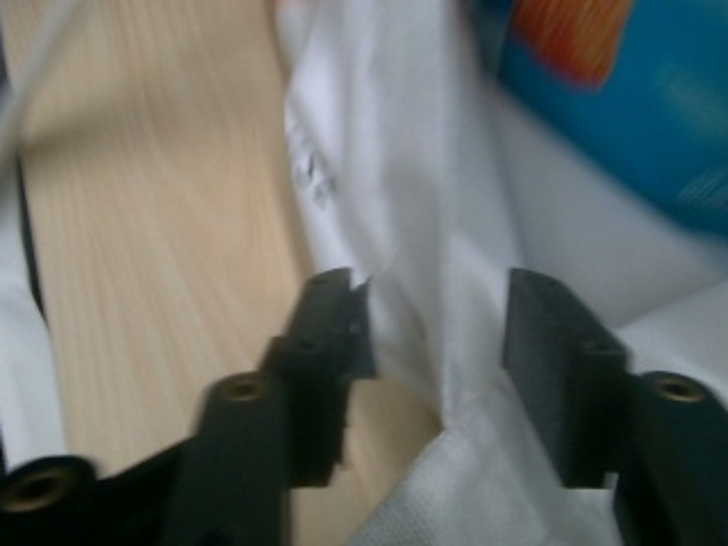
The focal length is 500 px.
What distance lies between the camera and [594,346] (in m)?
0.071

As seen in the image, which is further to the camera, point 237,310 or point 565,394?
point 237,310

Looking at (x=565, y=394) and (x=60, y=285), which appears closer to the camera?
(x=565, y=394)

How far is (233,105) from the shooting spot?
207 mm

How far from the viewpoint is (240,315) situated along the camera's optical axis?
6.75 inches

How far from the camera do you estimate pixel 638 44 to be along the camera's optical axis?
0.454 feet

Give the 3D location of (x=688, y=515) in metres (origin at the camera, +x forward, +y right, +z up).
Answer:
(0.049, 0.033, -0.025)

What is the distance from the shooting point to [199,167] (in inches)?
7.75

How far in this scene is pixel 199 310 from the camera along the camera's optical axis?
0.569 ft

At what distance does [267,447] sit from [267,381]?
0.014 metres

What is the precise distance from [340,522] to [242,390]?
3.72 inches

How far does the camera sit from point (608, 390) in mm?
69

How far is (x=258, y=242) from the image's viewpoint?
18.2 centimetres

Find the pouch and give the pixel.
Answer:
(699, 101)

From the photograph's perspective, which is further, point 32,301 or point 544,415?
point 32,301

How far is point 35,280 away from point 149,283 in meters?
0.046

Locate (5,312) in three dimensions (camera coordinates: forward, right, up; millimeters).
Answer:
(183, -129, -14)

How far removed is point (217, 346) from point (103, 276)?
52mm
